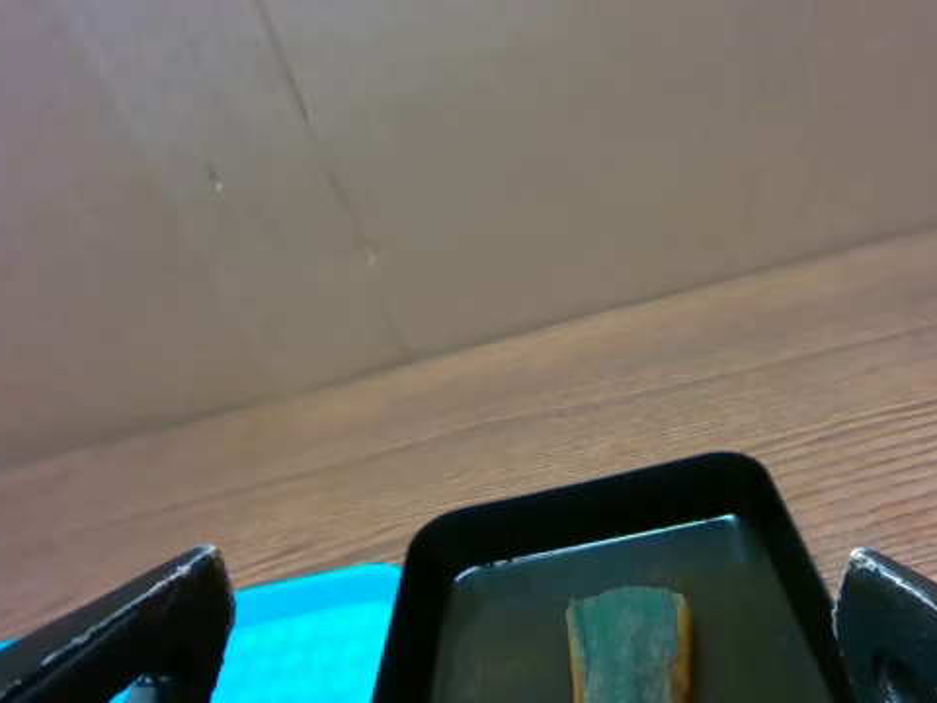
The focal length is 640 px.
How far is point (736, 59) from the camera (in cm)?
53.4
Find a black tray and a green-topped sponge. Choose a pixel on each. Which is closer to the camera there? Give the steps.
Black tray: pixel (678, 526), depth ≈ 33.9 cm
Green-topped sponge: pixel (629, 625), depth ≈ 15.1 cm
Comparison: 15.1 < 33.9
Closer to the camera: green-topped sponge
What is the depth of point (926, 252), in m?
0.552
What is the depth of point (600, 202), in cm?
59.1
